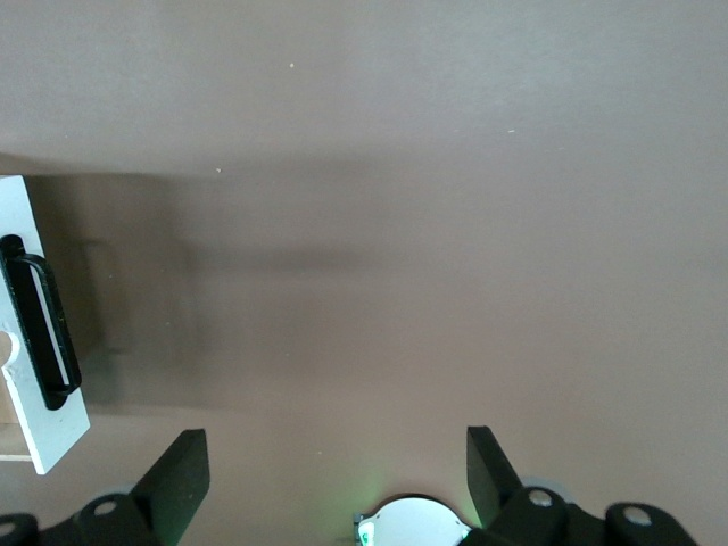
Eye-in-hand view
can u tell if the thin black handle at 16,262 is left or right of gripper left
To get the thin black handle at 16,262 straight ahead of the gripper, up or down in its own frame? up
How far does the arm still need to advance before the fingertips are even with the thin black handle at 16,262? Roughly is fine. 28 centimetres
